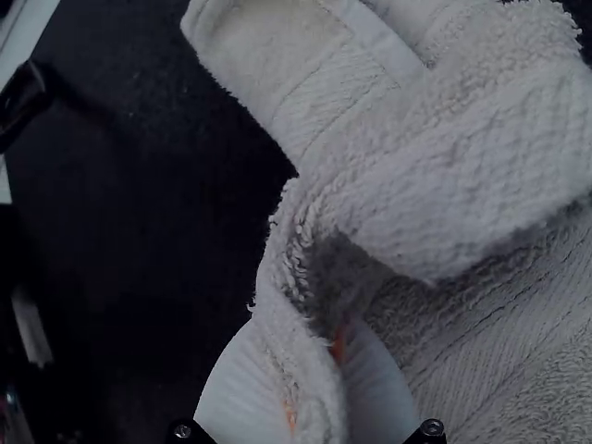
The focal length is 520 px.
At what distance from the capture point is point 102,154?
29.4 cm

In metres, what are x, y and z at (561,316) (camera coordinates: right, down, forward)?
(0.078, 0.026, 0.135)

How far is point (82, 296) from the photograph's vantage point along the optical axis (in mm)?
300

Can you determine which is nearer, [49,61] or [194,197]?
[194,197]

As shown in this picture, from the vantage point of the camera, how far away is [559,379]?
132 mm

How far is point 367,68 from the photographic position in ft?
0.483

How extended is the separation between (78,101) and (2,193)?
6.57 inches

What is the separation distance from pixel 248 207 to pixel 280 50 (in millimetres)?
74

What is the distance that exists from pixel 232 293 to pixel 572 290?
14.0cm

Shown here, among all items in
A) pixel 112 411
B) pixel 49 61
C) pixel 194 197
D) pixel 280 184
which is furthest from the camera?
pixel 49 61

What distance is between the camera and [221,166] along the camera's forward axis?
22.7 centimetres

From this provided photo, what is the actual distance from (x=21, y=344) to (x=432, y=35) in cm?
34.2

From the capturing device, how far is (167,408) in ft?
0.794

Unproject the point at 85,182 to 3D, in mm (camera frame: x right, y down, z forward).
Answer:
(-141, -32, 305)

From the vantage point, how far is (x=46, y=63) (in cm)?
37.9

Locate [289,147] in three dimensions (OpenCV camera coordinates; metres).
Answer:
(-0.004, -0.028, 0.170)

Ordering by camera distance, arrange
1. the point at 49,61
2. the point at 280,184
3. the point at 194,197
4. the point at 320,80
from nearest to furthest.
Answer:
the point at 320,80, the point at 280,184, the point at 194,197, the point at 49,61

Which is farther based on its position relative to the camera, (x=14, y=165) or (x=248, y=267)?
(x=14, y=165)

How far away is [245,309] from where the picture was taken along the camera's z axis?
212mm

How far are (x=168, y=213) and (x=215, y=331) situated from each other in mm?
65

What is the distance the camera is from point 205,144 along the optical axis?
23.5 centimetres

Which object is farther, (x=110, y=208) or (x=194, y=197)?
(x=110, y=208)

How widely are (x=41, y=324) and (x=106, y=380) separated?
4.25 inches
